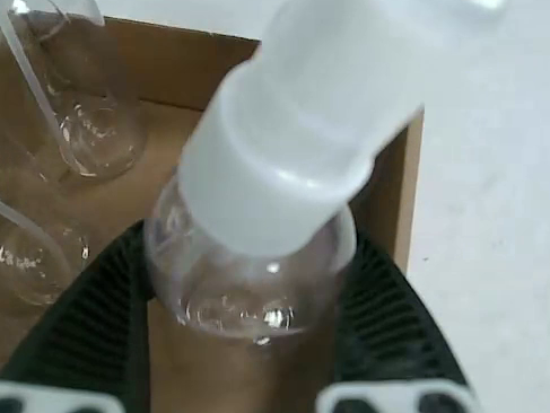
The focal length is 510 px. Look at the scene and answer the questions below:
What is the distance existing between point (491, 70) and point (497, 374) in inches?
5.60

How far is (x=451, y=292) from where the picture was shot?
0.203 m

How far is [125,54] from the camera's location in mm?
196

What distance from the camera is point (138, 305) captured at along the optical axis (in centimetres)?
10.8

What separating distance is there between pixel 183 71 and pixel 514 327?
16.1 centimetres

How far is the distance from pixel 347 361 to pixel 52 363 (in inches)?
2.01

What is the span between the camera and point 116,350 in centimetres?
9.4

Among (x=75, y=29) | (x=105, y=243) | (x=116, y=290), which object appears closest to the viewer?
(x=116, y=290)

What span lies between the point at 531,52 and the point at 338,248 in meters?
0.198

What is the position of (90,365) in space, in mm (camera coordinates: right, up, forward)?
(-32, -28, 90)

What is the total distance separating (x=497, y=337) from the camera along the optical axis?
0.643 feet

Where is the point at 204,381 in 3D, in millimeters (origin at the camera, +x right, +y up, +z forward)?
(-25, -63, 186)

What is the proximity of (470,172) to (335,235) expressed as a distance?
0.132 metres

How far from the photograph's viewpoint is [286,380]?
7.24 inches

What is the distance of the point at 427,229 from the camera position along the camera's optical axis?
0.214 metres

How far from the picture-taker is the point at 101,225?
0.206m

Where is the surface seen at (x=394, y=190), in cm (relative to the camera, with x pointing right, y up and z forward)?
(3.8, 0.5, 16.3)

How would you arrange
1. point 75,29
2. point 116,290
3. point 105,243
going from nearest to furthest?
point 116,290 → point 75,29 → point 105,243

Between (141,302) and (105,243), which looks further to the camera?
(105,243)

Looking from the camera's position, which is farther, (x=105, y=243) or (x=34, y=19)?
(x=105, y=243)

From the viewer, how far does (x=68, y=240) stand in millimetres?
198

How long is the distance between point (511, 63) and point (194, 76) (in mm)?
157

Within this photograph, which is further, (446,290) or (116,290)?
(446,290)
